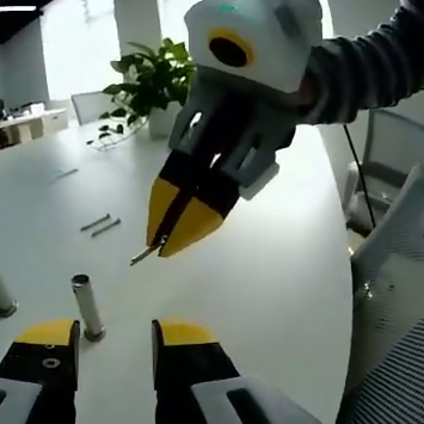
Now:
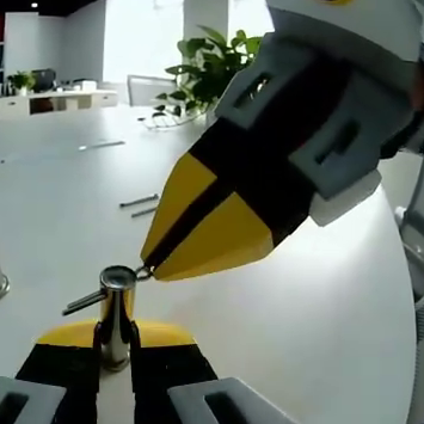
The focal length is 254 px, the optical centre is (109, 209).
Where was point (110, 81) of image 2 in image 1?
[56, 100]
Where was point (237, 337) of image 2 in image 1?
[177, 303]
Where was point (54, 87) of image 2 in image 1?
[4, 116]
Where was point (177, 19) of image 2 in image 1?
[110, 27]
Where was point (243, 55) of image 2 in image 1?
[171, 60]
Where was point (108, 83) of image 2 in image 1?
[54, 101]
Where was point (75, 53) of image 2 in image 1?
[18, 78]
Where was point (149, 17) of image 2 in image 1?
[84, 30]
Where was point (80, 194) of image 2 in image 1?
[51, 225]
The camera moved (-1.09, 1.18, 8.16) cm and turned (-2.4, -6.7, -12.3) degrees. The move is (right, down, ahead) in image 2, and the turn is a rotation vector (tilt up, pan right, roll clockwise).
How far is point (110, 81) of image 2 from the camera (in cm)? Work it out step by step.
Same point in image 1: (56, 100)
Lens distortion: too large to triangulate
Estimated depth ~ 379.7 cm
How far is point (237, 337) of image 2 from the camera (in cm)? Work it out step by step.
Same point in image 1: (177, 303)
Lens distortion: too large to triangulate
Estimated depth ~ 12.6 cm
